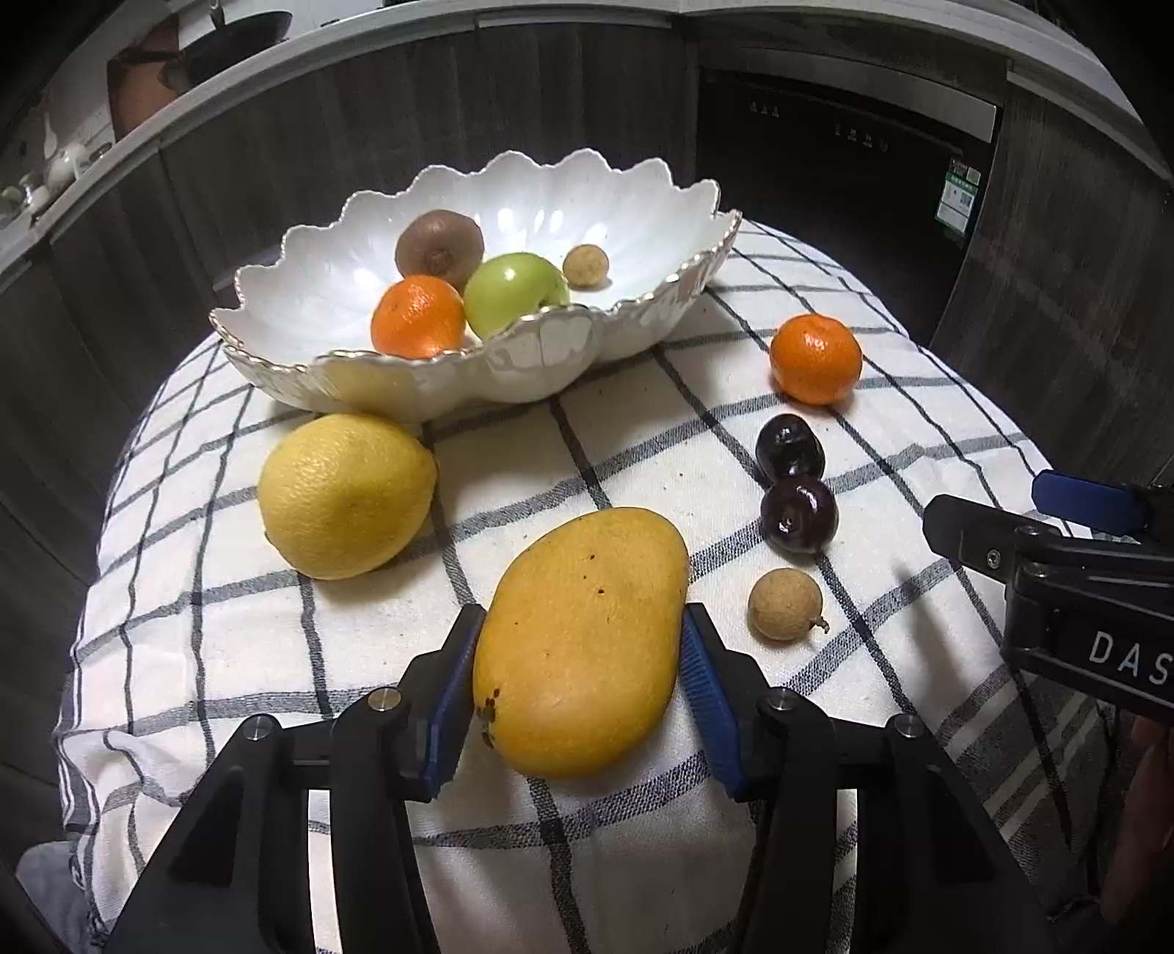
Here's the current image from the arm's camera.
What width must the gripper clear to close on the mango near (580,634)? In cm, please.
about 4.5 cm
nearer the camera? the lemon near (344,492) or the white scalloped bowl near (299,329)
the lemon
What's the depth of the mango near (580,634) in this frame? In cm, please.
about 9.3 cm
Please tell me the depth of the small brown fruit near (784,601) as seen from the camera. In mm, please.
about 118 mm
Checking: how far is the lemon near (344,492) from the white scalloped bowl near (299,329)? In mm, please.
about 170 mm
